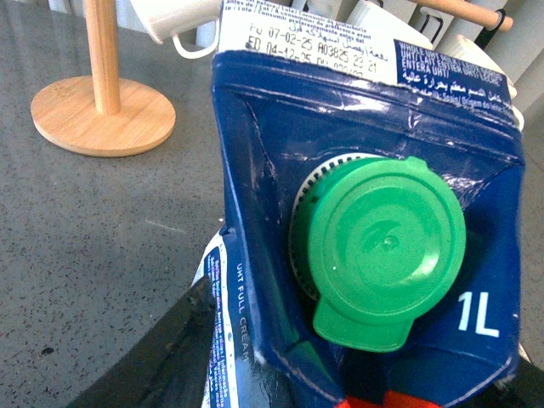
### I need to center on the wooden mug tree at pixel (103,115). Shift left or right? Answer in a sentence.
With the gripper as reference, the wooden mug tree at pixel (103,115) sits to the left.

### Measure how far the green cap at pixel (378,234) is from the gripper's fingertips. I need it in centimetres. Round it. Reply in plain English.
Straight-line range from the fingertips to the green cap at pixel (378,234): 4 centimetres.

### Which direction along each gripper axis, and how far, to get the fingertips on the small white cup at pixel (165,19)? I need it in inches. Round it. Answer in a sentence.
In the end effector's own frame, reaching the small white cup at pixel (165,19) takes a move of 4 inches to the left, 3 inches up and 9 inches forward.

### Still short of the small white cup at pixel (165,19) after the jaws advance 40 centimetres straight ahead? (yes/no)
no

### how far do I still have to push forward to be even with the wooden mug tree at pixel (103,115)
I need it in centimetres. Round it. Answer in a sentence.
The forward distance from the fingertips along the approach axis to the wooden mug tree at pixel (103,115) is 25 centimetres.

